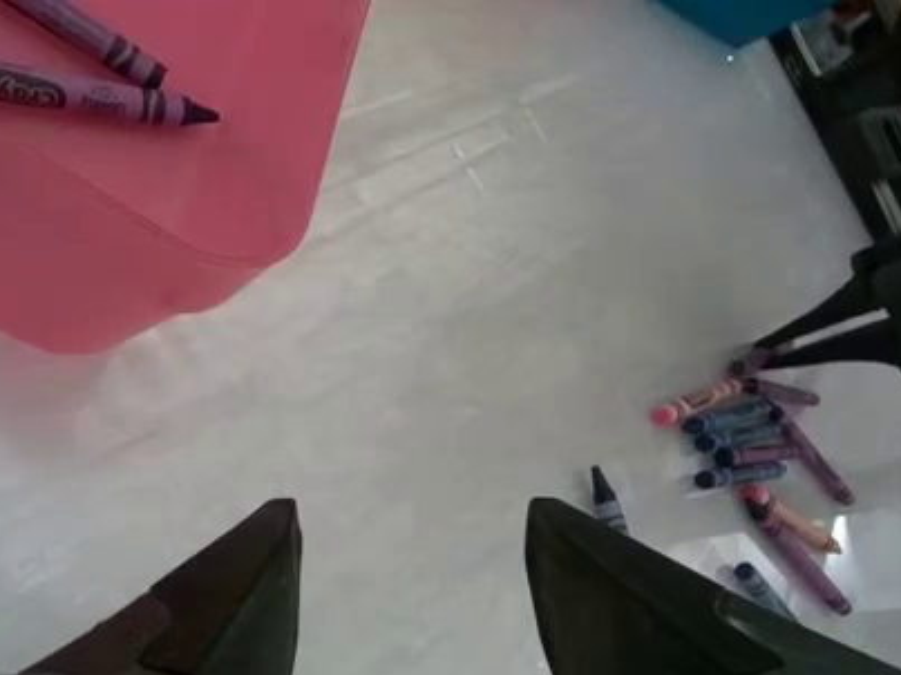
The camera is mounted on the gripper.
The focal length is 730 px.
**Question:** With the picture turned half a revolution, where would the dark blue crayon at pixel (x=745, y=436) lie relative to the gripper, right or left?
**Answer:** Left

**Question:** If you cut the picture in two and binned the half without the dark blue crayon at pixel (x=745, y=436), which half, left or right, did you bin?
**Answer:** Left

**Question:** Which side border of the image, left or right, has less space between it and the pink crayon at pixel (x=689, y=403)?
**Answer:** Right

